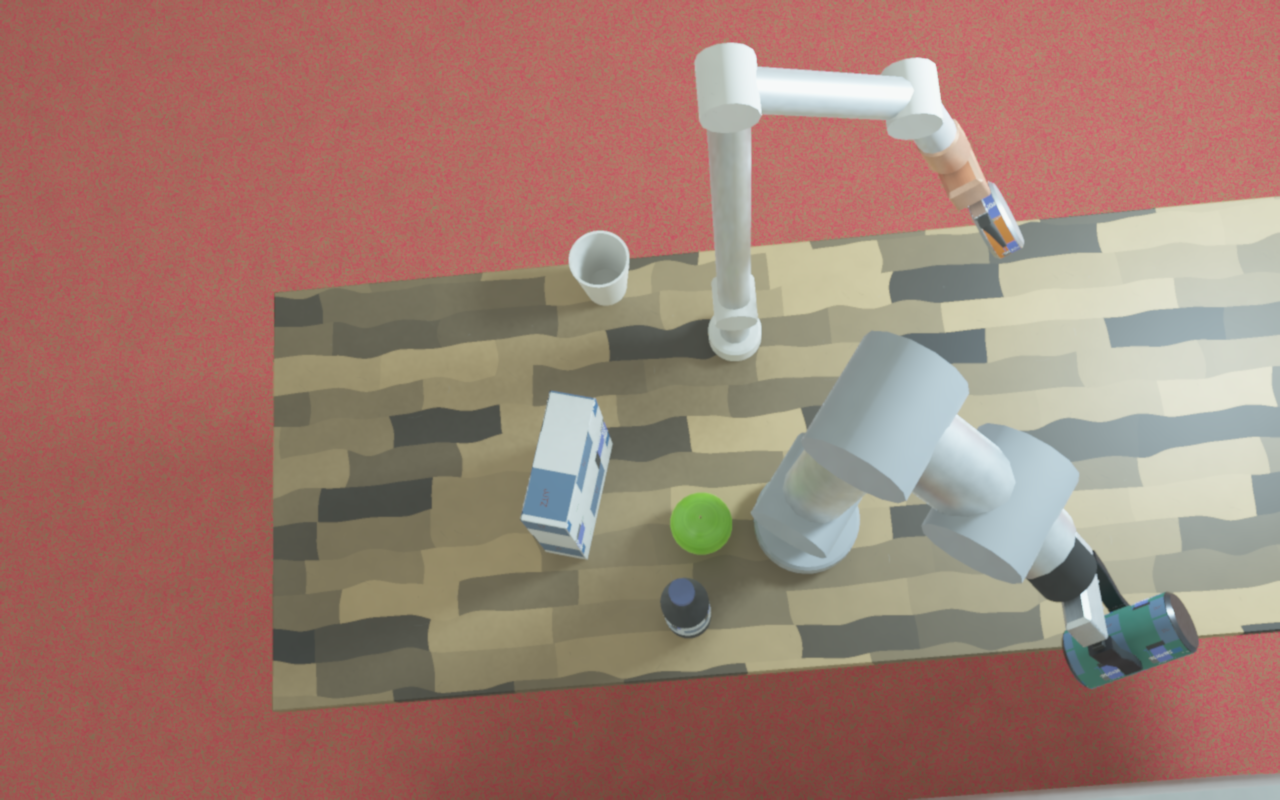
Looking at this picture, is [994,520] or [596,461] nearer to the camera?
[994,520]

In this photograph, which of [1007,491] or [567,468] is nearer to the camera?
[1007,491]

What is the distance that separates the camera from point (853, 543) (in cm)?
176.2

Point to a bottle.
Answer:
(686, 607)

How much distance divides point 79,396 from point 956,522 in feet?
6.629

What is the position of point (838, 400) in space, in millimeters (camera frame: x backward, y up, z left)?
(-1172, 0, -173)

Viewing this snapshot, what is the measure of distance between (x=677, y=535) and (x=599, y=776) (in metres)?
0.827

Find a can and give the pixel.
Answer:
[1139,635]

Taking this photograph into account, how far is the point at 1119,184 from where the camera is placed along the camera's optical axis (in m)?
2.649

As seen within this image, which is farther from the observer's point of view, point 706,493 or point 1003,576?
point 706,493

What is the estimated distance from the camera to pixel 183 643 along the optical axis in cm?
252.7

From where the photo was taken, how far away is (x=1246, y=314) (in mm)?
1842

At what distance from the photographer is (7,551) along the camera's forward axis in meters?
2.602

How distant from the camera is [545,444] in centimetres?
162.7

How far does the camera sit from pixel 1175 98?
2.691 metres

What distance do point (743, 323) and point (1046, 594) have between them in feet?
1.878

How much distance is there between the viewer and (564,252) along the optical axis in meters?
2.693

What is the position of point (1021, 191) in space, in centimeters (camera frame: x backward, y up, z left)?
(-265.9, 41.3, -75.5)

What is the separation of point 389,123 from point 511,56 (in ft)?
0.959
